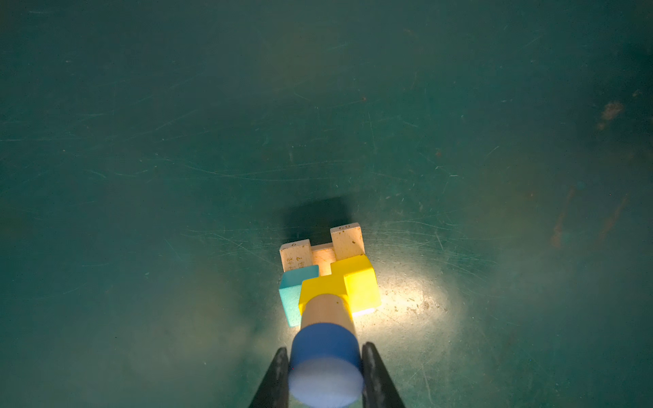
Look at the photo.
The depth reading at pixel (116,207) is 208 millimetres.
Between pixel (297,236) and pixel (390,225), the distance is 89 millimetres.
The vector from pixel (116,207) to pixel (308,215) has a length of 176 millimetres.
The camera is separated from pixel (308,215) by 212 millimetres.
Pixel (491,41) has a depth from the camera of 184 millimetres.
